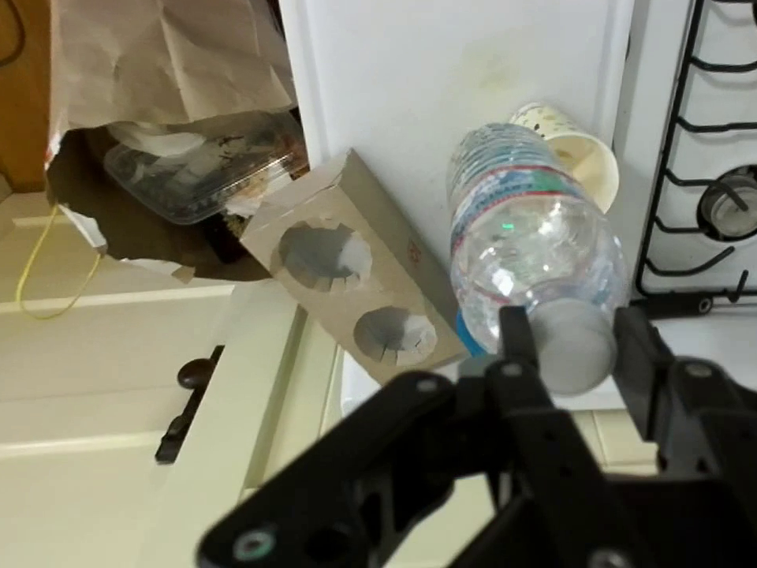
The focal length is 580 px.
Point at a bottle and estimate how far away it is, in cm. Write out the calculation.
Location: (538, 257)
Edge pixels: (451, 262), (622, 255)
Size in pixels = √((622 - 451)² + (262 - 255)²) = 171 px
Real size ≈ 6.2 cm
Distance from the camera = focal length · real size / size in pixels = 580 · 6.2 / 171 = 21.0 cm
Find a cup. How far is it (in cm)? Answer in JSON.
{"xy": [587, 156], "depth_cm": 46.1}
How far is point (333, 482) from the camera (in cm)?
9.2
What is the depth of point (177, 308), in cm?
107.6
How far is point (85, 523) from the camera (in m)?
0.727
